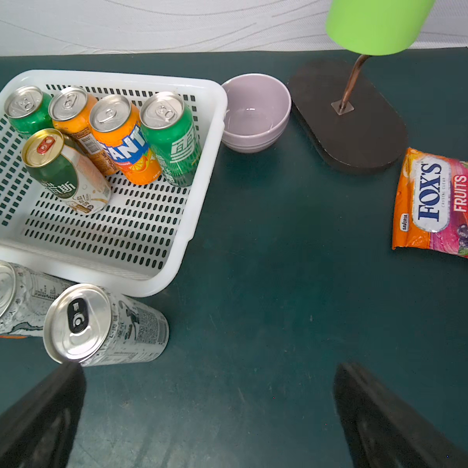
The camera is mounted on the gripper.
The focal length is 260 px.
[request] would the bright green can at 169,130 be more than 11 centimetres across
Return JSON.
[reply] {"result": false}
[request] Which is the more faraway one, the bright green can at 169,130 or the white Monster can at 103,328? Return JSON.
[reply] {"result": "bright green can"}
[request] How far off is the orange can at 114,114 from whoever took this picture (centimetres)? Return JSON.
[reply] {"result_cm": 32.2}
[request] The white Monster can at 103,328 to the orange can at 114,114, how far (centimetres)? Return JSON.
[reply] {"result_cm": 24.1}
